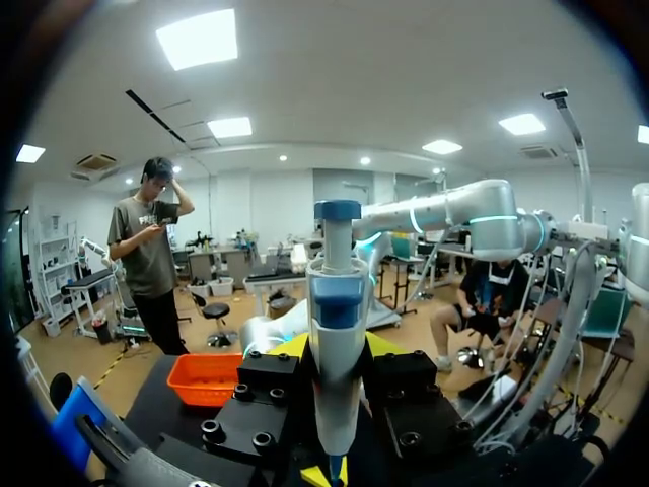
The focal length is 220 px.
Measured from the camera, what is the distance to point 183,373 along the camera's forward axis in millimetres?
450

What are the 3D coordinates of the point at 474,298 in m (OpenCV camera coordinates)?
(1.123, 0.363, 1.464)

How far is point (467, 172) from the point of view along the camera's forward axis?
4.919 meters

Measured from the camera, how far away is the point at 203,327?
7.332 feet

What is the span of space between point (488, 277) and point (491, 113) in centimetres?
226.4

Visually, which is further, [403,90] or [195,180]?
[195,180]

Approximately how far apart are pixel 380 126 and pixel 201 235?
4550 millimetres

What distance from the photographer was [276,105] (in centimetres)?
204.9

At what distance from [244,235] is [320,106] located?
2.691 m

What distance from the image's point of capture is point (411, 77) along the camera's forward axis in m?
1.504

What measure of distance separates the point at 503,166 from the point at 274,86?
18.264ft

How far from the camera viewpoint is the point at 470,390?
74.9cm

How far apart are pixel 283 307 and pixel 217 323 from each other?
81.8 centimetres

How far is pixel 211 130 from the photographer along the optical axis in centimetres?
225.3

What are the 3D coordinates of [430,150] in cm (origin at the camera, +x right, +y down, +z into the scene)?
(197.9, -215.7, 381.4)

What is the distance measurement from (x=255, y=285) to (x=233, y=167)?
375.6 cm

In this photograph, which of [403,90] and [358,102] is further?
[358,102]

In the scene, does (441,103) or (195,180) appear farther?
(195,180)

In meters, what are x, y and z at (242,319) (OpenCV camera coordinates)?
(-1.204, 0.846, 2.536)

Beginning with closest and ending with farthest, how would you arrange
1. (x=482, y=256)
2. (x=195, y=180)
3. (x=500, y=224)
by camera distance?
(x=500, y=224)
(x=482, y=256)
(x=195, y=180)

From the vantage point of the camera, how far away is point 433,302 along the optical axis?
9.606ft

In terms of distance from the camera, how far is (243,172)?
14.721 feet

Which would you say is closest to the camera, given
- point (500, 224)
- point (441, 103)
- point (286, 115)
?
point (500, 224)
